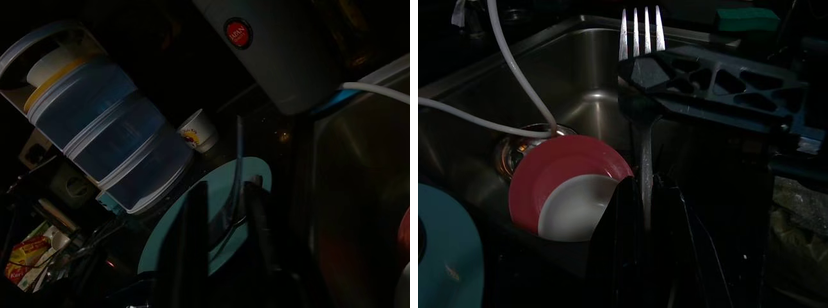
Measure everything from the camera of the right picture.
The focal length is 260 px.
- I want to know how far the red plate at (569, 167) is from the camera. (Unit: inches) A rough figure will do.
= 17
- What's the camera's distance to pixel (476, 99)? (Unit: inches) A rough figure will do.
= 17
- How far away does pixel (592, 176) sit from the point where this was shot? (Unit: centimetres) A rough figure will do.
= 44
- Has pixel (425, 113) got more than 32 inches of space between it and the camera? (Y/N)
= N
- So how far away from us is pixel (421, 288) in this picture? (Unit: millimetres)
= 165
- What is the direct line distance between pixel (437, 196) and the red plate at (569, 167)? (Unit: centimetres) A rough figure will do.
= 24
